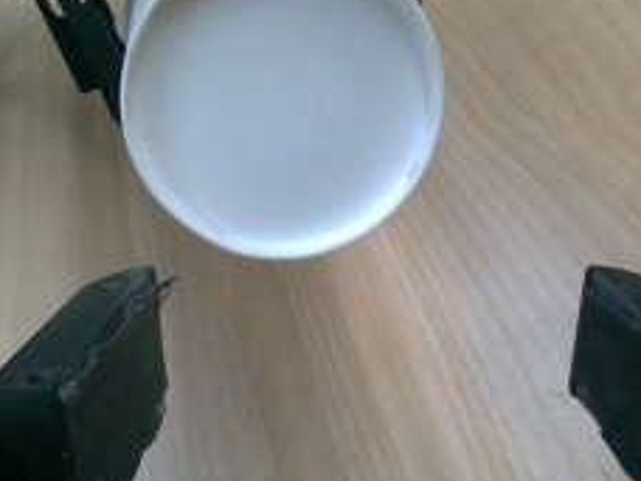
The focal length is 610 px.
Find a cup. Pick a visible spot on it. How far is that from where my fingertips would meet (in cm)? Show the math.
Where the fingertips would meet: at (367, 308), depth ≈ 11.2 cm
Cup: at (282, 99), depth ≈ 10.9 cm
Forward = object depth - fingertip depth = 10.9 - 11.2 = -0.3 cm
Right of the fingertips ≈ -1.5 cm
Down from the fingertips ≈ -3.7 cm
Distance = sqrt(forward^2 + right^2 + down^2) = sqrt((-0.3)^2 + (-1.5)^2 + (-3.7)^2) = 4.0 cm
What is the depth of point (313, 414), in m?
0.202
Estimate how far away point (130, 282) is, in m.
0.092
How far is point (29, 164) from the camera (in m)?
0.310
